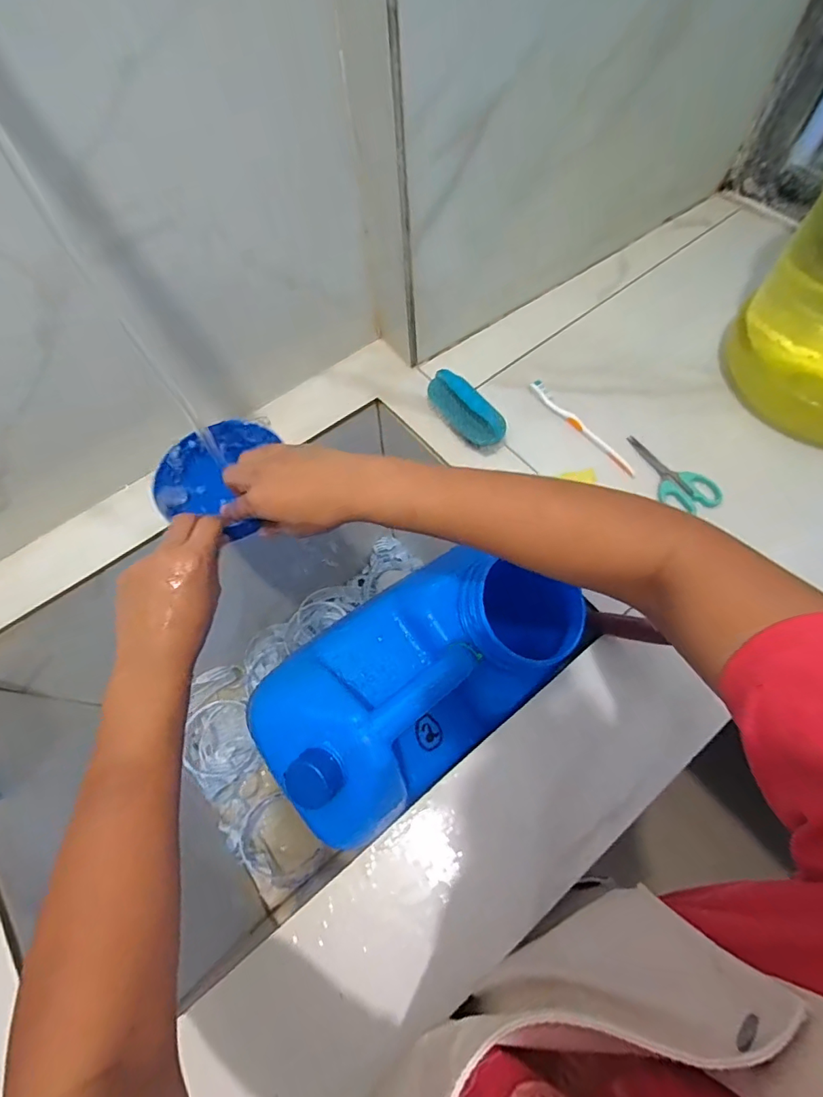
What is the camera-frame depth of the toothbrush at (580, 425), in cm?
59.9
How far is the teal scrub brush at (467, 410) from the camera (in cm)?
60.2
